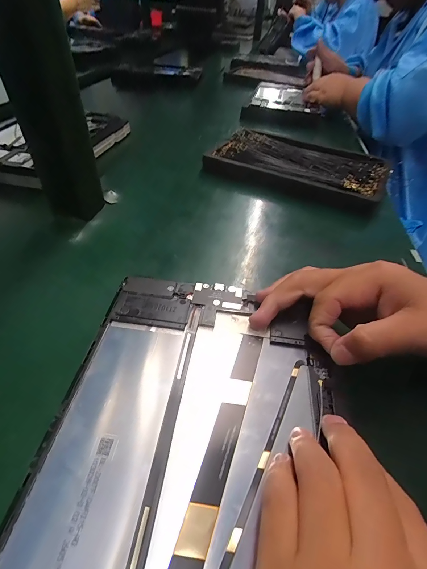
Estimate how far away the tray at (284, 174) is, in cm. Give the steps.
Opposite edges: (204, 154), (382, 198)
Actual size ≈ 27.1 cm
Apparent size = √((382 − 204)² + (198 − 154)²) = 183 px
Focal length ≈ 280 px
Distance from the camera = focal length × actual size ÷ apparent size = 280 × 27.1 ÷ 183 = 41.5 cm
